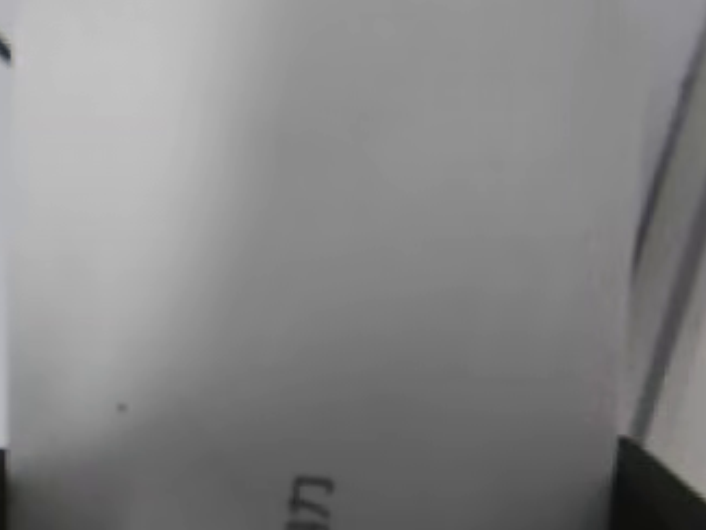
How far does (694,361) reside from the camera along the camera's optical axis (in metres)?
0.24

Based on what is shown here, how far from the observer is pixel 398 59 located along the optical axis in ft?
0.34

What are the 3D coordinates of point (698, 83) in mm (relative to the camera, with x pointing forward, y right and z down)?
(239, 76, -40)

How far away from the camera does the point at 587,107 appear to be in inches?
4.13

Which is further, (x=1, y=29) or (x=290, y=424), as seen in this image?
(x=1, y=29)

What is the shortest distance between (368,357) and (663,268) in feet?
0.50

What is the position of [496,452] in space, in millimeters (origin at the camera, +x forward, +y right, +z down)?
(106, 14, 19)

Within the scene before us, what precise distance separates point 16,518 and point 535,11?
71mm

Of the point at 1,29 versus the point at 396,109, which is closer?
the point at 396,109

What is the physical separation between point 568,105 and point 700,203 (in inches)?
5.82

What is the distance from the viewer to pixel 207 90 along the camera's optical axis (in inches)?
4.02

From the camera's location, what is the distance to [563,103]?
10.4cm

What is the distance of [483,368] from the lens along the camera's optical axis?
105 millimetres

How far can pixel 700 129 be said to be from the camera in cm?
24.0

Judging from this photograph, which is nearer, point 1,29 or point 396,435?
point 396,435

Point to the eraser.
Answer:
(307, 372)

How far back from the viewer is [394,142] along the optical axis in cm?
10.3
